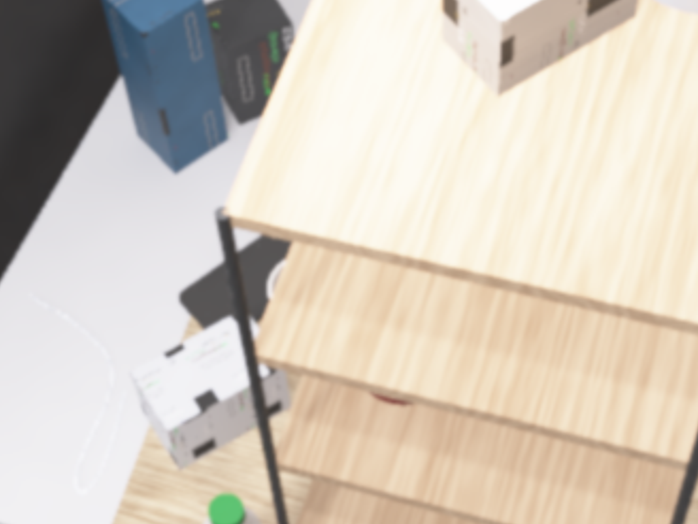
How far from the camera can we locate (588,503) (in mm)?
1250

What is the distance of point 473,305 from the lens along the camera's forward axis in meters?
1.15

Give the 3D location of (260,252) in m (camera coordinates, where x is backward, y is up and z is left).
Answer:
(-1.610, 0.010, 0.089)

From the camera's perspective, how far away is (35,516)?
1.47 m

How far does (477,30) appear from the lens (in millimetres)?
1005

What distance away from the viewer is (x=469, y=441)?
1.28 meters

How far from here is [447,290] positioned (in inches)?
45.61

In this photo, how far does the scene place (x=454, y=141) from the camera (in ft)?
3.33

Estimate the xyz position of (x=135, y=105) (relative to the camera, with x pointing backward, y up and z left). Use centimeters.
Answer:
(-165.0, 16.2, 22.1)

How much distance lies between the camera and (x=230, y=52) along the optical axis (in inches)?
63.47

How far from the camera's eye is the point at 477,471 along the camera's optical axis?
1269 mm
